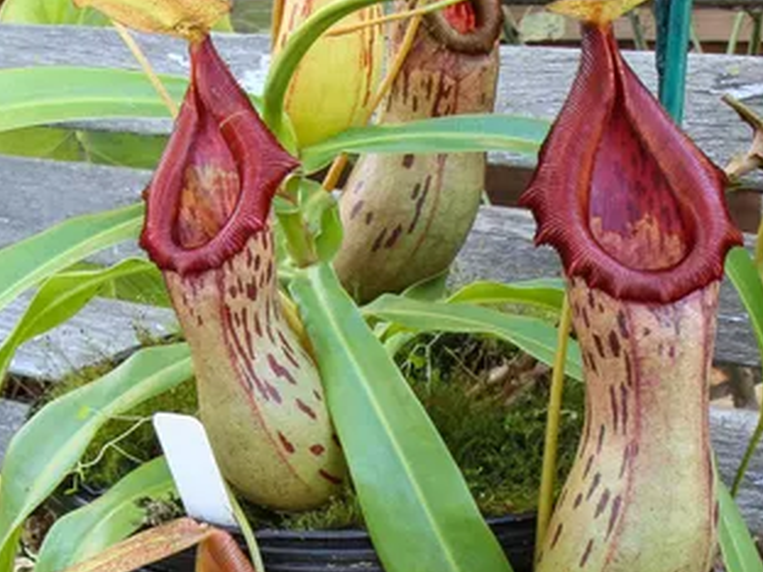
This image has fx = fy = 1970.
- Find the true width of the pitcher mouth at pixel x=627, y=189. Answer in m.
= 0.051
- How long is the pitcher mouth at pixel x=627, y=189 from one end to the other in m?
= 0.080
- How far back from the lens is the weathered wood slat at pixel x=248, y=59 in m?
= 1.001
